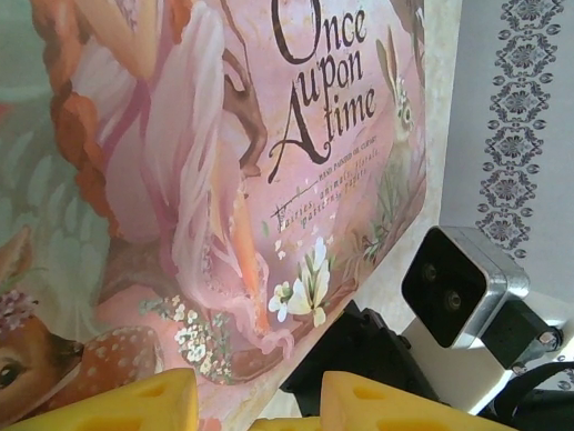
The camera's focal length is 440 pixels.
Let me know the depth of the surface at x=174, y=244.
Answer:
roughly 9.4 cm
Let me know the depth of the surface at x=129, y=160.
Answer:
roughly 8.2 cm
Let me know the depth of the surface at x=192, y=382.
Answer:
roughly 8.4 cm
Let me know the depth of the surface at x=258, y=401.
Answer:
roughly 12.8 cm
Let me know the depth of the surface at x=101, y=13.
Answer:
roughly 7.3 cm
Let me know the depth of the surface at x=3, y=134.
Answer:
roughly 6.2 cm
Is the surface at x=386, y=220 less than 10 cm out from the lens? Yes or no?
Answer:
no
